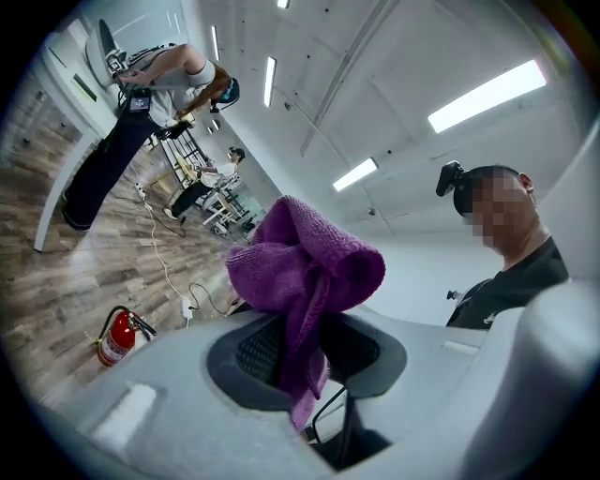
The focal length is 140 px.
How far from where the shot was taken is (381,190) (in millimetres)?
2463

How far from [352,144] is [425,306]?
281.4 centimetres

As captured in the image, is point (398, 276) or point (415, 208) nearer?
point (398, 276)

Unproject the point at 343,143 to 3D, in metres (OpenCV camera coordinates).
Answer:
(0.837, -1.875, 2.525)

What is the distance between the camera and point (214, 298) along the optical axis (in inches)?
61.36

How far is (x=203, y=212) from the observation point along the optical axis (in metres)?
3.650

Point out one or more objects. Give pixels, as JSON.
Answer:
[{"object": "crumpled purple microfibre cloth", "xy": [305, 262]}]

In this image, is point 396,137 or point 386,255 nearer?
point 396,137

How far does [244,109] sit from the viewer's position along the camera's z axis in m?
3.459

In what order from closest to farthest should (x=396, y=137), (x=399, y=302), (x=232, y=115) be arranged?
(x=399, y=302) < (x=396, y=137) < (x=232, y=115)

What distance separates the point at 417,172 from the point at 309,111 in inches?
98.48

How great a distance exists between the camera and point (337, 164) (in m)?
2.986

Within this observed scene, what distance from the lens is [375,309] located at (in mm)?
1508

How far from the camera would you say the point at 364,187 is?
271.1 cm

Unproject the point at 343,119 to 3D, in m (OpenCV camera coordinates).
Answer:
(0.762, -2.156, 2.130)

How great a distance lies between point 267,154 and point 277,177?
80.1 cm

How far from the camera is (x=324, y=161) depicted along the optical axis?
324.8 centimetres

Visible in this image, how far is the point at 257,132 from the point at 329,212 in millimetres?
3292
